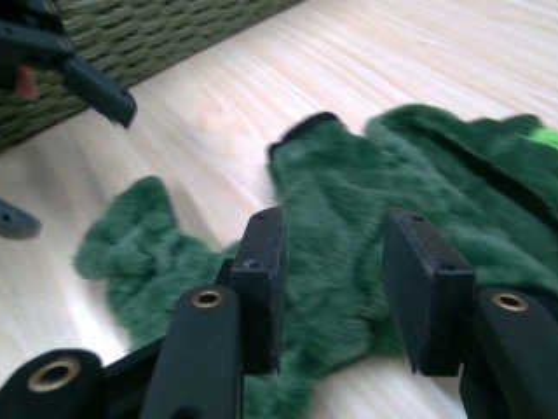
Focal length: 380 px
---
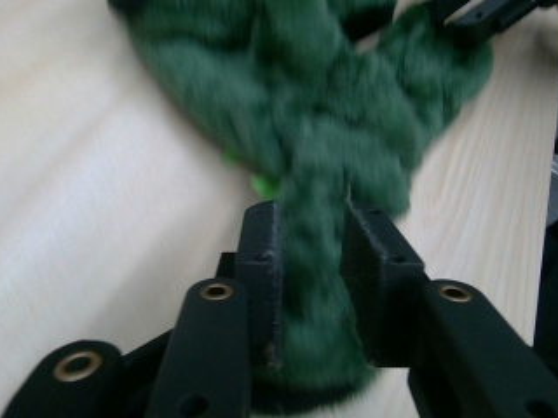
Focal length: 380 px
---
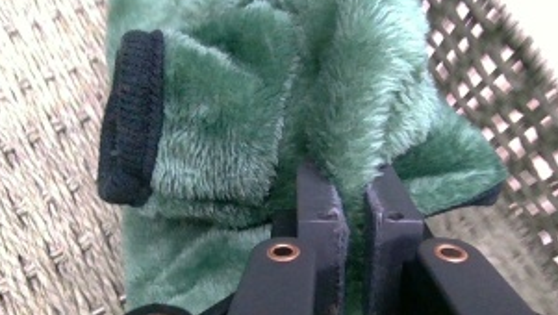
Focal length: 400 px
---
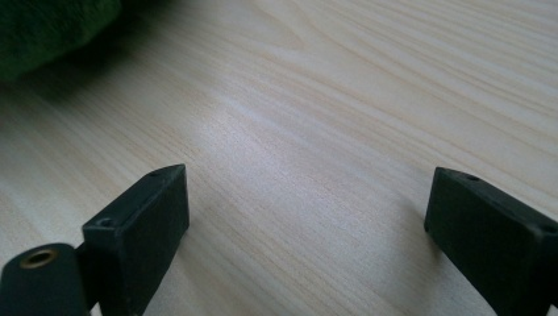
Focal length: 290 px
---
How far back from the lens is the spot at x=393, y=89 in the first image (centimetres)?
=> 27.8
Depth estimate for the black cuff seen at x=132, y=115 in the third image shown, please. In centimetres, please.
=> 10.1
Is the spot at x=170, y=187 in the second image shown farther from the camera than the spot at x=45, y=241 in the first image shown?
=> no
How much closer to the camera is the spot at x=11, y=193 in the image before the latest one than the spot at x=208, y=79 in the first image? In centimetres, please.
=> 15.0
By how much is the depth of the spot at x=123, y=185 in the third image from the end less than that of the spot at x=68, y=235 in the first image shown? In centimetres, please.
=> 10.0
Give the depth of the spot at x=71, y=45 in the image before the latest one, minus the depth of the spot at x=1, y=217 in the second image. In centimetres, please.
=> 5.5
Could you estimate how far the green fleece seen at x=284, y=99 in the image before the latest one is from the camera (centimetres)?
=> 10.5
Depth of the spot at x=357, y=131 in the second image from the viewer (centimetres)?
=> 16.6
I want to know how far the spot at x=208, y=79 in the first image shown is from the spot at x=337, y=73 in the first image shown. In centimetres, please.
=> 10.8
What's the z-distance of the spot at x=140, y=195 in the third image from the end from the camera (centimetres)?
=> 15.3
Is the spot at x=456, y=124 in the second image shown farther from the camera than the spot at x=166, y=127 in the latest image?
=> yes
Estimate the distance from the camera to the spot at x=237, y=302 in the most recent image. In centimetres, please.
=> 9.0
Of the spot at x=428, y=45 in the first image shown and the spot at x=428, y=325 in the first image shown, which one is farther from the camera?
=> spot at x=428, y=45 in the first image shown
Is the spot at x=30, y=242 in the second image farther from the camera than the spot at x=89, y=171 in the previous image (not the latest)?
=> no
